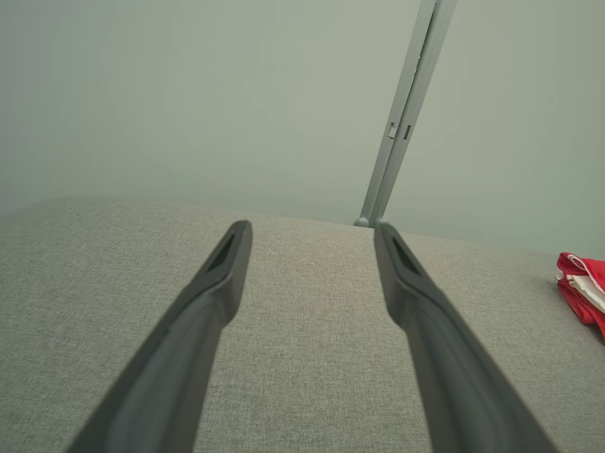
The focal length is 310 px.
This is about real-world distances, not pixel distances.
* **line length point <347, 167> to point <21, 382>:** 644 millimeters.
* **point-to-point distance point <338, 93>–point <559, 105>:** 531 millimeters.
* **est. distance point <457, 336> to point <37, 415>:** 253 millimeters.
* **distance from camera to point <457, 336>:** 70 millimeters.
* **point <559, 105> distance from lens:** 685 millimeters.
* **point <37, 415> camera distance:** 187 millimeters.
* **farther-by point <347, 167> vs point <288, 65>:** 145 millimeters.
